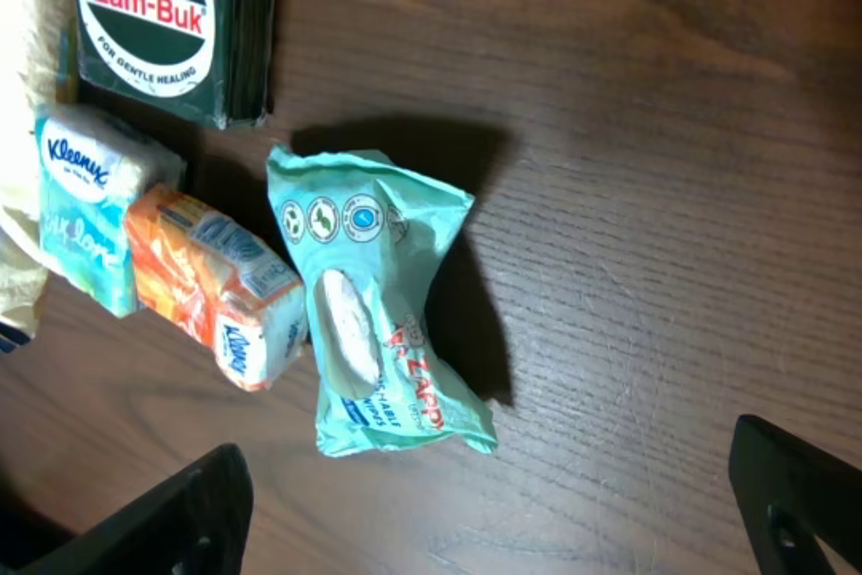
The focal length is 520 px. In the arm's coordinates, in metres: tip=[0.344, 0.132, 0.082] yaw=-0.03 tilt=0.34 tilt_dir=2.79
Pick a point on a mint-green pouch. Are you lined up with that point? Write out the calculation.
Mint-green pouch: pixel (371, 218)
Spot straight below the gripper: (563, 305)
Error right in the picture ~ -0.053 m
Error up in the picture ~ 0.033 m
Picture right, in the arm's axes = (cos(yaw), sin(yaw)) = (cos(-0.03), sin(-0.03)) = (1.000, -0.030)
Picture up, in the arm's axes = (-sin(yaw), cos(yaw)) = (0.030, 1.000)
Move = error right * picture right + error up * picture up = -0.053 * (1.000, -0.030) + 0.033 * (0.030, 1.000) = (-0.052, 0.035) m
New position = tip + move = (0.344, 0.132) + (-0.052, 0.035) = (0.292, 0.167) m
Distance to move = sqrt((-0.052)**2 + 0.035**2) = 0.063 m
Lined up (within 0.02 m)? 0.063 >= 0.02, so no
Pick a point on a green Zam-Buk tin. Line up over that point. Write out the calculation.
Green Zam-Buk tin: pixel (176, 53)
Spot straight below the gripper: (563, 305)
Error right in the picture ~ -0.124 m
Error up in the picture ~ 0.081 m
Picture right, in the arm's axes = (cos(yaw), sin(yaw)) = (cos(-0.03), sin(-0.03)) = (1.000, -0.030)
Picture up, in the arm's axes = (-sin(yaw), cos(yaw)) = (0.030, 1.000)
Move = error right * picture right + error up * picture up = -0.124 * (1.000, -0.030) + 0.081 * (0.030, 1.000) = (-0.122, 0.085) m
New position = tip + move = (0.344, 0.132) + (-0.122, 0.085) = (0.222, 0.217) m
Distance to move = sqrt((-0.122)**2 + 0.085**2) = 0.149 m
Lined up before moving (within 0.02 m)? 0.149 >= 0.02, so no
